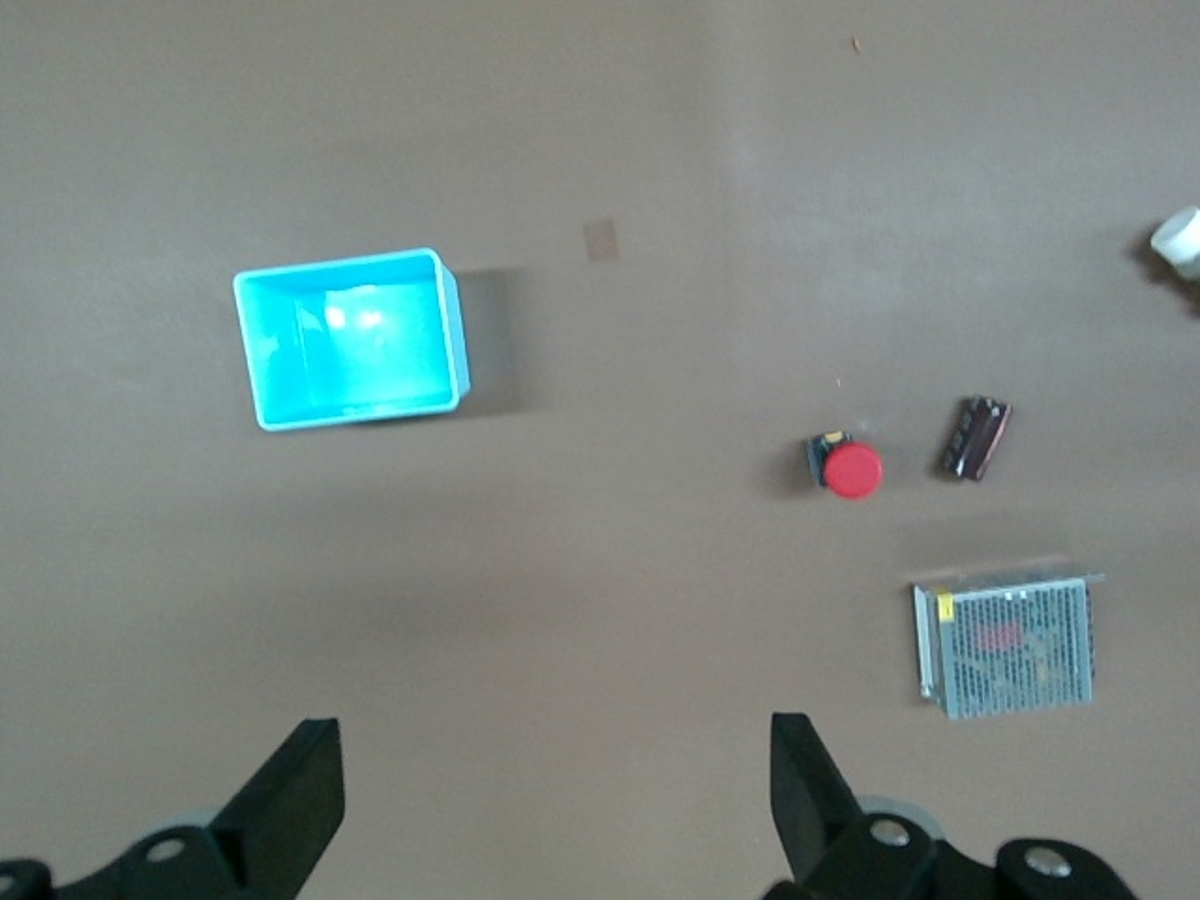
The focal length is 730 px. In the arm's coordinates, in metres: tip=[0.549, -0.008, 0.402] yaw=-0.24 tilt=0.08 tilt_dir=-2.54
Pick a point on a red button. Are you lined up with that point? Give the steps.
Red button: at (852, 467)
Where the gripper would land: (620, 460)
Error right in the picture ≈ 0.159 m
Error up in the picture ≈ 0.003 m
Picture right, in the arm's axes = (cos(yaw), sin(yaw)) = (cos(-0.24), sin(-0.24)) = (0.971, -0.238)
Picture up, in the arm's axes = (-sin(yaw), cos(yaw)) = (0.238, 0.971)
Move = error right * picture right + error up * picture up = 0.159 * (0.971, -0.238) + 0.003 * (0.238, 0.971) = (0.155, -0.035) m
New position = tip + move = (0.549, -0.008) + (0.155, -0.035) = (0.704, -0.043) m
Distance to move = sqrt(0.155^2 + (-0.035)^2) = 0.159 m
Lined up (within 0.02 m)? 0.159 >= 0.02, so no
